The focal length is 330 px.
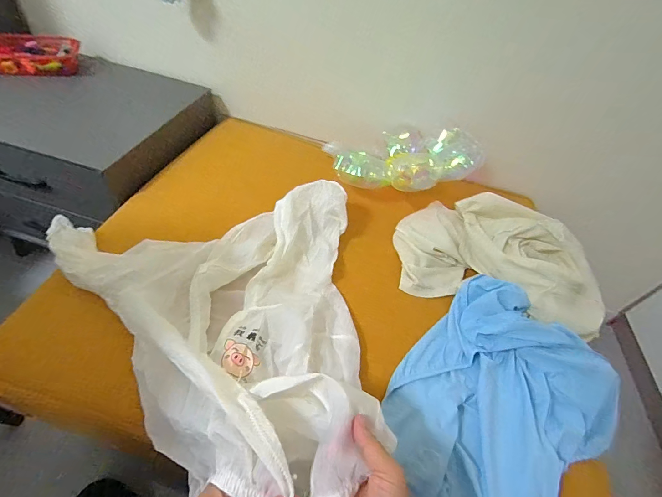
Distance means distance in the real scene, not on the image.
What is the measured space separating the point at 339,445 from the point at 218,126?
0.808 meters

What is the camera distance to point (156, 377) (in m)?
0.396

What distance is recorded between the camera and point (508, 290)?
0.510 meters

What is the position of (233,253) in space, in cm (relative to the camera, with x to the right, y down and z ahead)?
(-15.6, 0.8, 53.4)

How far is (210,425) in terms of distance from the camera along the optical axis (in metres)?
0.324

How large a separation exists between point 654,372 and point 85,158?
5.606 ft

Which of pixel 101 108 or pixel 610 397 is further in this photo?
pixel 101 108

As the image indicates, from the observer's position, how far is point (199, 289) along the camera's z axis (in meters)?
0.482

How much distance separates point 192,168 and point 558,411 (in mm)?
744

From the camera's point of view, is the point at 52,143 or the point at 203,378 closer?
the point at 203,378

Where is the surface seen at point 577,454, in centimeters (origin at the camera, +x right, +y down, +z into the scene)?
(32.1, 26.8, 43.5)

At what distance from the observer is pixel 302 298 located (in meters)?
0.514

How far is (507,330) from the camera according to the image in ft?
1.641

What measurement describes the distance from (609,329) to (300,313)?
1.164 metres

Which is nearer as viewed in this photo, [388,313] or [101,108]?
[388,313]

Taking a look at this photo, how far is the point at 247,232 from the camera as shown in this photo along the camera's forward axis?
57.0cm

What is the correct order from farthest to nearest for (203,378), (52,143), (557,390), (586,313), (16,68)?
(52,143), (16,68), (586,313), (557,390), (203,378)

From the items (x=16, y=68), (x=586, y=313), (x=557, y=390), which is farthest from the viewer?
(x=16, y=68)

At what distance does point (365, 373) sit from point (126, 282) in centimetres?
35.5

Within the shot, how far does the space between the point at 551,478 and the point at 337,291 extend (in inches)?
13.87

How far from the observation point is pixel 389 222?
2.213ft

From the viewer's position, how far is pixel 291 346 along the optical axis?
1.428 ft

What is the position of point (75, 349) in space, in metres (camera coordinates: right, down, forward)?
(-0.531, 0.209, 0.694)
